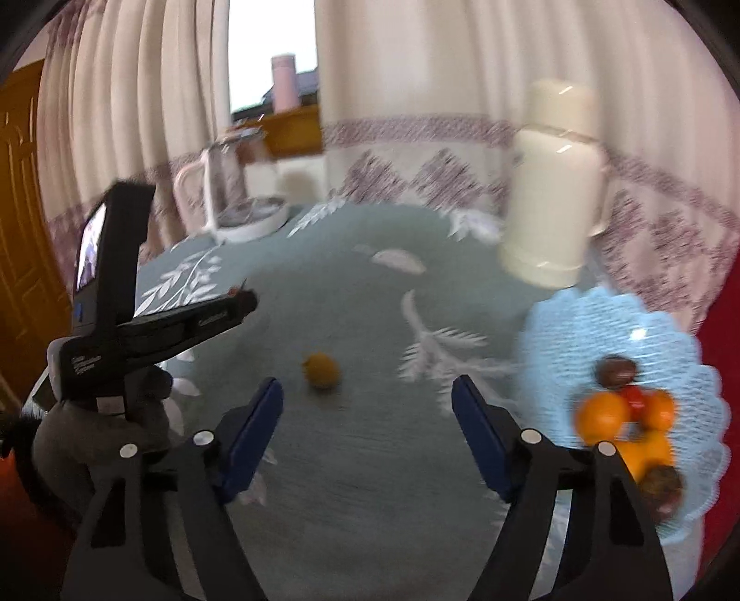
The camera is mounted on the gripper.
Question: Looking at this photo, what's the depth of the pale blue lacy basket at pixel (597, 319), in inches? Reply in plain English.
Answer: Along the camera's viewing axis, the pale blue lacy basket at pixel (597, 319) is 7.6 in out.

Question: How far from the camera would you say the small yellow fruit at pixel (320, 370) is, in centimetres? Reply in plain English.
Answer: From the viewpoint of this photo, the small yellow fruit at pixel (320, 370) is 20.4 cm away.

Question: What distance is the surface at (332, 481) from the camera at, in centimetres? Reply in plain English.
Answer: Measured from the camera, the surface at (332, 481) is 15.2 cm away.

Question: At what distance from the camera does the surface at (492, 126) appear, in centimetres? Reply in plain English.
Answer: The surface at (492, 126) is at a depth of 40.9 cm.

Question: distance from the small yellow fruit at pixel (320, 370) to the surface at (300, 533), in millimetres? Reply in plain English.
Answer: Between the small yellow fruit at pixel (320, 370) and the surface at (300, 533), the distance is 118 mm.

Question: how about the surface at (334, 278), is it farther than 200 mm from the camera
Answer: yes

